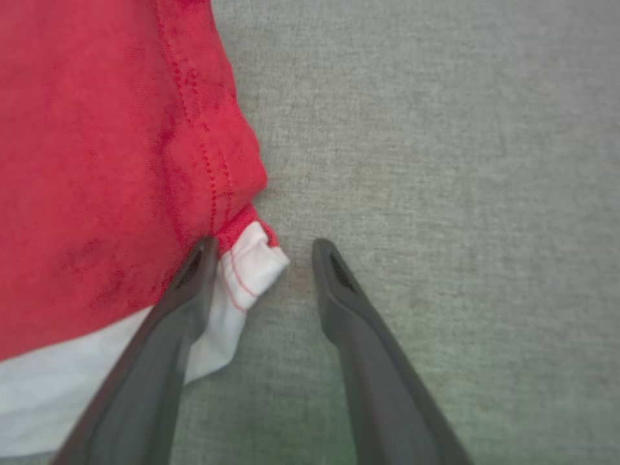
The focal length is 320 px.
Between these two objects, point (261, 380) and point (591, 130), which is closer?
point (261, 380)

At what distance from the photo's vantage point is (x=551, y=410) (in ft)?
0.295

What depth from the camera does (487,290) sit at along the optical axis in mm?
99

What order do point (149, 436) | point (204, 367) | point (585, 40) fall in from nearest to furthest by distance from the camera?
point (149, 436)
point (204, 367)
point (585, 40)

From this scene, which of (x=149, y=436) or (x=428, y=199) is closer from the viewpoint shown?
(x=149, y=436)

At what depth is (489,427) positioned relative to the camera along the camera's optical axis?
0.291ft

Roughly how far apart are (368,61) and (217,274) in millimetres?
103

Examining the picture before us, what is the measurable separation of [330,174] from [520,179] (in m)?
0.062

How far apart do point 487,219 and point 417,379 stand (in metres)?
0.063

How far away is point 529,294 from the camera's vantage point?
9.9 centimetres

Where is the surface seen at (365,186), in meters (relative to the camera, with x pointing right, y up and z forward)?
(0.018, 0.016, 0.109)

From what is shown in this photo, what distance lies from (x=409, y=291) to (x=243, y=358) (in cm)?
5.4

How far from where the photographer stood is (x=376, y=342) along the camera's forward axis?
0.239 feet

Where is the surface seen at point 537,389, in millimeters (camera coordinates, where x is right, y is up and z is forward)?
(61, -43, 91)

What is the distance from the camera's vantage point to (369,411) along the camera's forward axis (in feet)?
0.207

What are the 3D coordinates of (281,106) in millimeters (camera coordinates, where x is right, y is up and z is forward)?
(-11, 49, 122)

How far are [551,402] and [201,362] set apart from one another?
9.6 cm

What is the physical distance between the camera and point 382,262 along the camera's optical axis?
10.1cm

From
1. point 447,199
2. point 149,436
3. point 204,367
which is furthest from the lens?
point 447,199

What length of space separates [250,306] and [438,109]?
0.318ft

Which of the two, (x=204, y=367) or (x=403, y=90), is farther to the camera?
(x=403, y=90)

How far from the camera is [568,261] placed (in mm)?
102

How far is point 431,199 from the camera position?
0.108 metres
